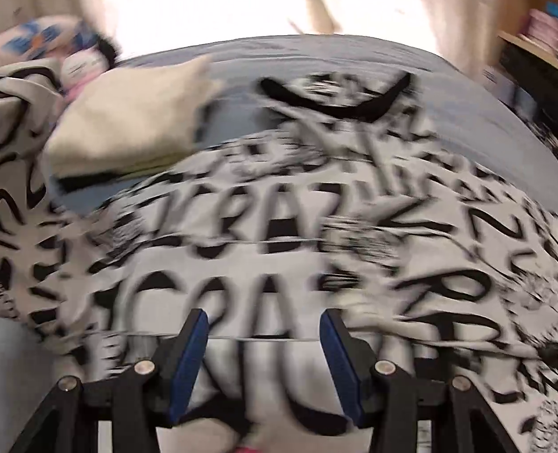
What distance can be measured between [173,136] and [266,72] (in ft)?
1.24

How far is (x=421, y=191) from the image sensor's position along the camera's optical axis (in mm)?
301

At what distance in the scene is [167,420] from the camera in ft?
0.18

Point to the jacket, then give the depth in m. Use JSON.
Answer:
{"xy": [307, 248], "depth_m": 0.255}

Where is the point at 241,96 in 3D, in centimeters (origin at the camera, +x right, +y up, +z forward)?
(-7.2, 26.3, 50.2)

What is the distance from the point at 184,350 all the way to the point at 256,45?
1000 millimetres

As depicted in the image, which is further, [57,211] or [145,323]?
[57,211]

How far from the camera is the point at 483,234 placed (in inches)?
9.76

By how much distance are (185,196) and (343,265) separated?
0.619ft

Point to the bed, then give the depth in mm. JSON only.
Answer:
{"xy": [462, 84], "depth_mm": 601}

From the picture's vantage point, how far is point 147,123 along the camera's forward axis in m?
0.33

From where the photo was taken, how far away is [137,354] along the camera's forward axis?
6.95 inches

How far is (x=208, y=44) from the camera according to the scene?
92.6 centimetres

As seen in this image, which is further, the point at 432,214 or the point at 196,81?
the point at 196,81

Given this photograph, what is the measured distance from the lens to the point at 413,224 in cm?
25.7

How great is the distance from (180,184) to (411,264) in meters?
0.27

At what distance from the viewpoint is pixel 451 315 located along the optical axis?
17.9 cm

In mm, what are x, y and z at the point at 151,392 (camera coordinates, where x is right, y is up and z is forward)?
(-37, -48, 62)

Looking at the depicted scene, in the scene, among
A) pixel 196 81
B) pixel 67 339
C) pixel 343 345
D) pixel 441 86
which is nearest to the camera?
pixel 343 345
